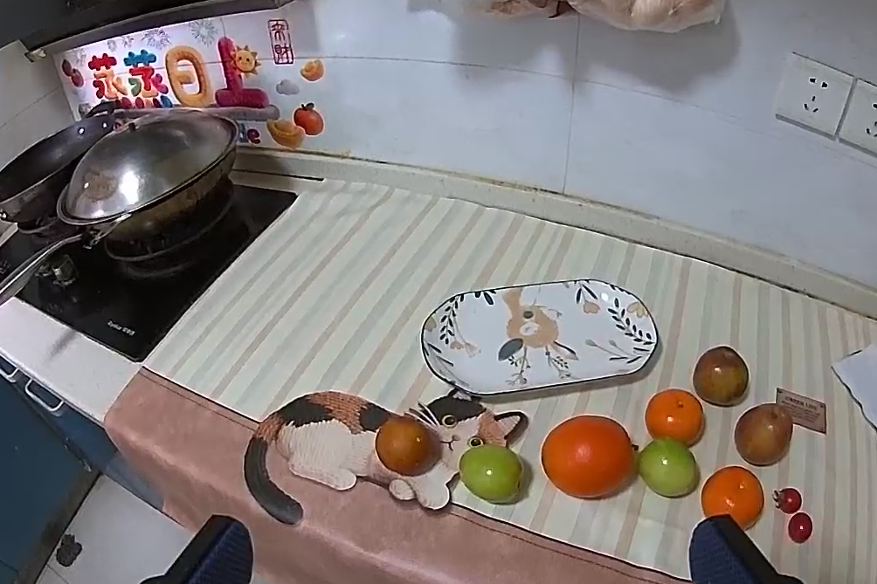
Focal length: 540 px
To shove the small orange at column 675, row 414 toward the middle of the image, which side of it do you press on, right or left?
A. right
B. left
Answer: A
Would a robot that believes the large orange at column 588, row 453 is further right than the brown fruit at column 763, row 429 in this view be mistaken?
A. yes
B. no
Answer: A
